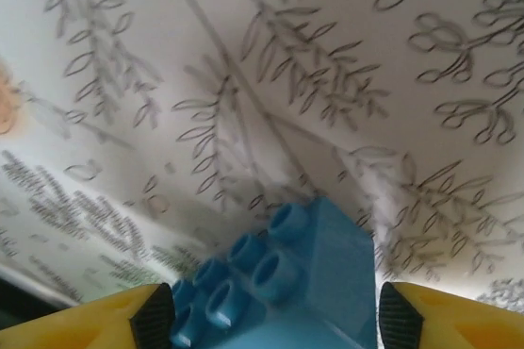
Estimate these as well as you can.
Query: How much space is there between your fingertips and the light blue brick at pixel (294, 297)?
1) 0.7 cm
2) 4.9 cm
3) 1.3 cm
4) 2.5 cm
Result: 4) 2.5 cm
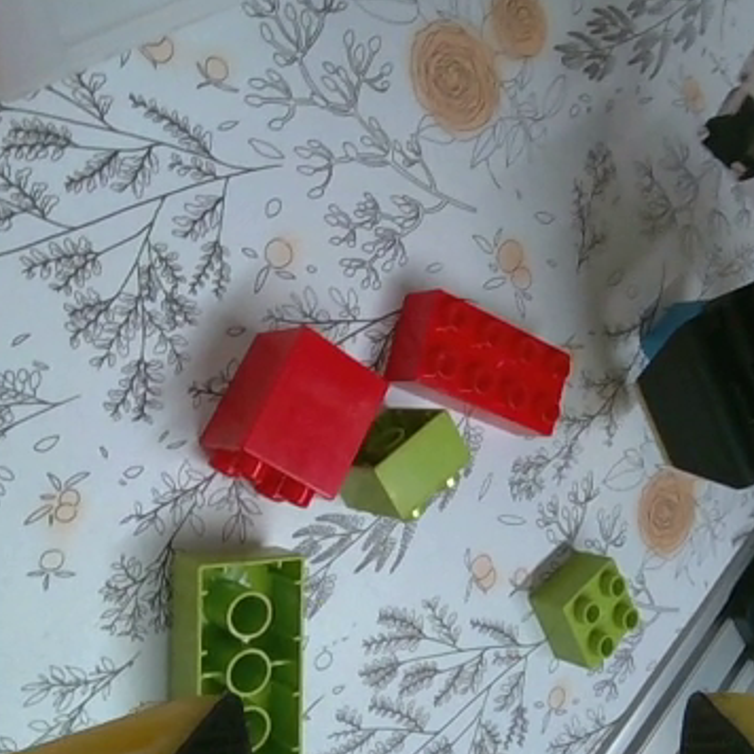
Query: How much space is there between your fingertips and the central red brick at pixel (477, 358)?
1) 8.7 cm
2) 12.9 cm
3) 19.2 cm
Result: 3) 19.2 cm
